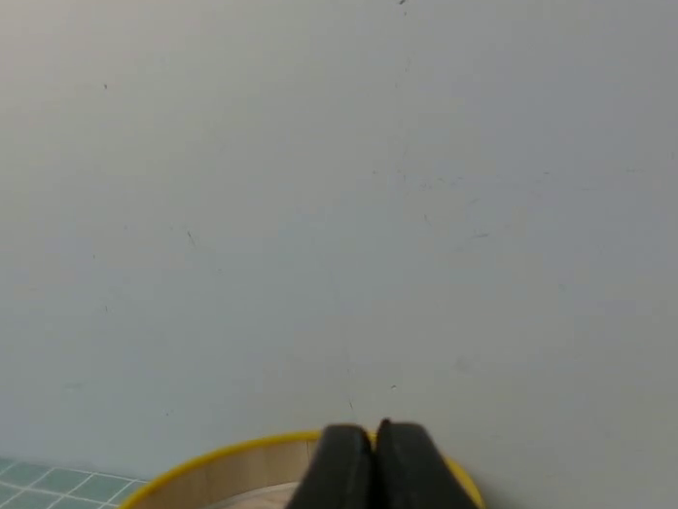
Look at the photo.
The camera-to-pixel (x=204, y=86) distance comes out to 68.4 centimeters.
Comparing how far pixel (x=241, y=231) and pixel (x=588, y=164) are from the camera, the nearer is pixel (x=588, y=164).
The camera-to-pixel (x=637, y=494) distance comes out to 61.9 centimeters.
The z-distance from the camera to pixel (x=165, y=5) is 67.9 centimeters.
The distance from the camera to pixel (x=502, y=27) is 57.2 centimeters.
